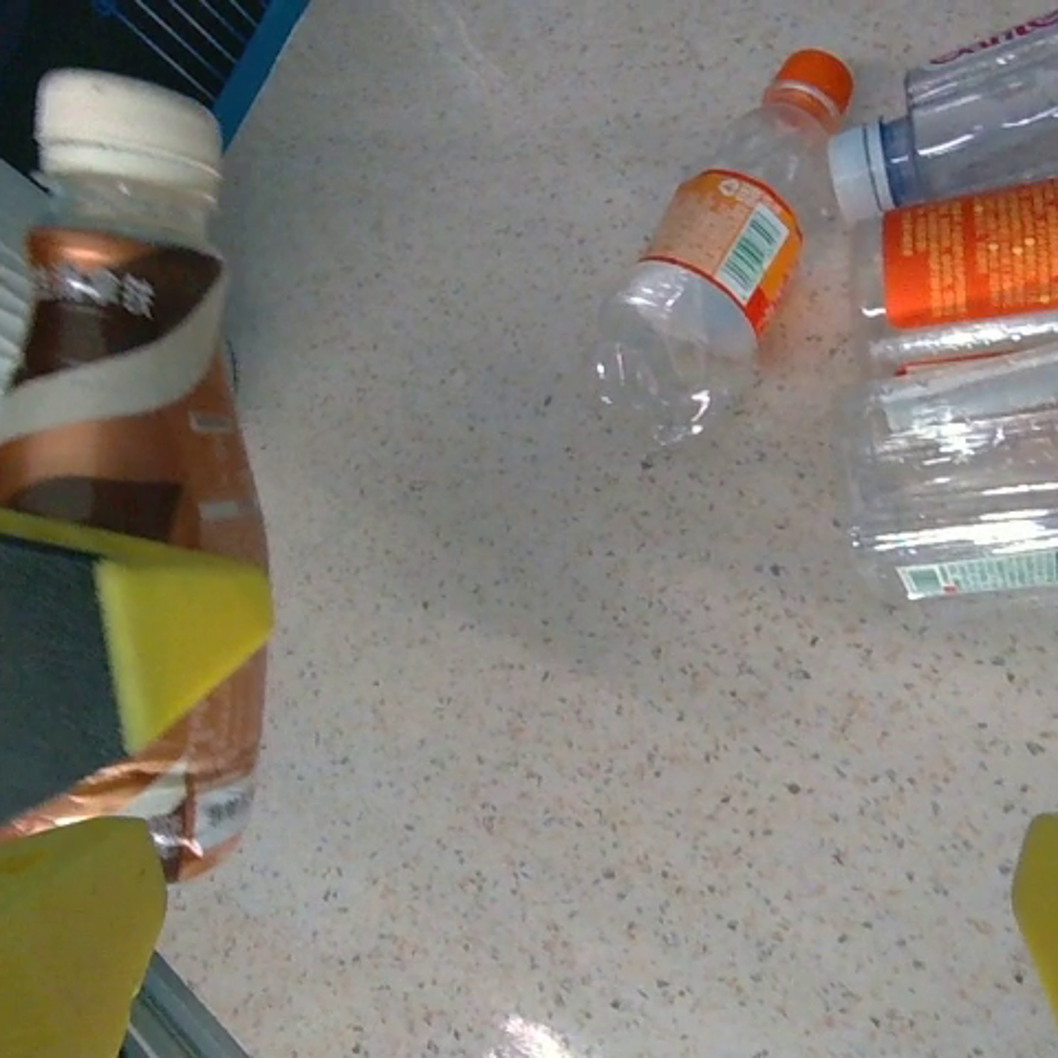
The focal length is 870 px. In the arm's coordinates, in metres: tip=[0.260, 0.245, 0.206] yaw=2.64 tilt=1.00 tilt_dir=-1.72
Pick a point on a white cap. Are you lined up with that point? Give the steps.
White cap: pixel (128, 128)
Going straight down, the gripper lands at: (909, 914)
Gap right in the image ≈ -0.077 m
Gap up in the image ≈ 0.129 m
Image right, in the arm's axes = (cos(yaw), sin(yaw)) = (cos(2.64), sin(2.64)) = (-0.877, 0.481)
Image up, in the arm's axes = (-sin(yaw), cos(yaw)) = (-0.481, -0.877)
Move = gap right × image right + gap up × image up = -0.077 × (-0.877, 0.481) + 0.129 × (-0.481, -0.877) = (0.005, -0.150) m
Goal = tip + move = (0.260, 0.245) + (0.005, -0.150) = (0.265, 0.095) m
Distance to move = √(0.005² + (-0.150)²) = 0.150 m
Lined up (within 0.02 m)? 0.150 ≥ 0.02, so no
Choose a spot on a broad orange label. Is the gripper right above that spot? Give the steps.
Broad orange label: pixel (1043, 232)
Going straight down, the gripper lands at: (909, 914)
Gap right in the image ≈ 0.074 m
Gap up in the image ≈ 0.166 m
Image right, in the arm's axes = (cos(yaw), sin(yaw)) = (cos(2.64), sin(2.64)) = (-0.877, 0.481)
Image up, in the arm's axes = (-sin(yaw), cos(yaw)) = (-0.481, -0.877)
Move = gap right × image right + gap up × image up = 0.074 × (-0.877, 0.481) + 0.166 × (-0.481, -0.877) = (-0.145, -0.110) m
Goal = tip + move = (0.260, 0.245) + (-0.145, -0.110) = (0.115, 0.135) m
Distance to move = √((-0.145)² + (-0.110)²) = 0.182 m
Lined up (within 0.02 m)? 0.182 ≥ 0.02, so no
